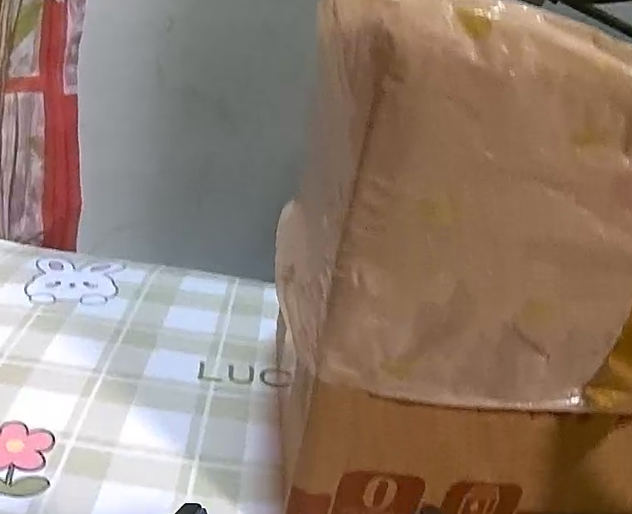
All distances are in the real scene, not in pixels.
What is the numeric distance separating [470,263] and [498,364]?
4.1cm

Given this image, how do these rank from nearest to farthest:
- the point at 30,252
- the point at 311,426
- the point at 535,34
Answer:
the point at 535,34, the point at 311,426, the point at 30,252

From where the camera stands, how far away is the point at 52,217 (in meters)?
0.751

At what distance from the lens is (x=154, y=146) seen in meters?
1.231

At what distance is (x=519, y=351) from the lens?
21.0 centimetres

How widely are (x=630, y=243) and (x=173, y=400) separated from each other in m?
0.254

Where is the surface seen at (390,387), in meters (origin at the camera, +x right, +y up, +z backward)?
(0.027, -0.046, -0.215)

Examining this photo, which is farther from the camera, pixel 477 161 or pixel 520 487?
pixel 520 487

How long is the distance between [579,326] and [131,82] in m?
1.091

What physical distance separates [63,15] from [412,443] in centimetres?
67.8

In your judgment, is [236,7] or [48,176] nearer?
[48,176]

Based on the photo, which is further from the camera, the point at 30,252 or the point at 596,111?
the point at 30,252

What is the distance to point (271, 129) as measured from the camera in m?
1.444

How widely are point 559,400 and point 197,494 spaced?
169 millimetres

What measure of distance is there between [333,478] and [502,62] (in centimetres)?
16.5

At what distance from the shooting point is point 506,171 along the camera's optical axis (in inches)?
7.32

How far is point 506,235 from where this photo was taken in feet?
0.637

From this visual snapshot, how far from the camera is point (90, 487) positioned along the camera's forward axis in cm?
26.4

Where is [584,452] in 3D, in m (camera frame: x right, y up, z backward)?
(0.112, -0.077, -0.232)

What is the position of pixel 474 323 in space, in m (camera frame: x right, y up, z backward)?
(0.054, -0.022, -0.206)

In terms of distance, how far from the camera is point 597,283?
0.659ft

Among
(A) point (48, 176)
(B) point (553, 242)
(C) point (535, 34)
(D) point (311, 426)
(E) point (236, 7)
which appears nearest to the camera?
(C) point (535, 34)

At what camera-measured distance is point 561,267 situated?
0.199m
